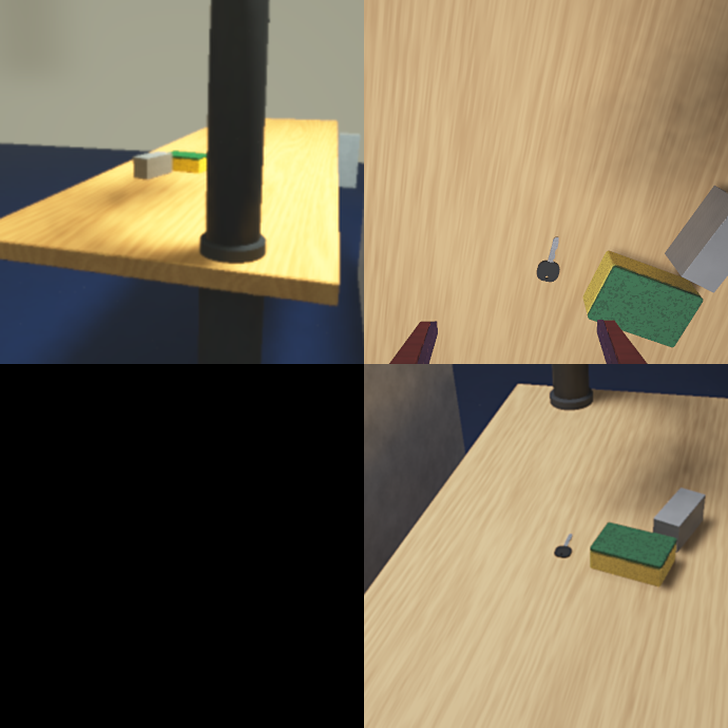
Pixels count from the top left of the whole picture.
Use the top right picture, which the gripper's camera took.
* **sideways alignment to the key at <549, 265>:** 38 mm to the right.
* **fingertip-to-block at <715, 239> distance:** 308 mm.
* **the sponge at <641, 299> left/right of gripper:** Right.
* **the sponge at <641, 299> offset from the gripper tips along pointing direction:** 238 mm.
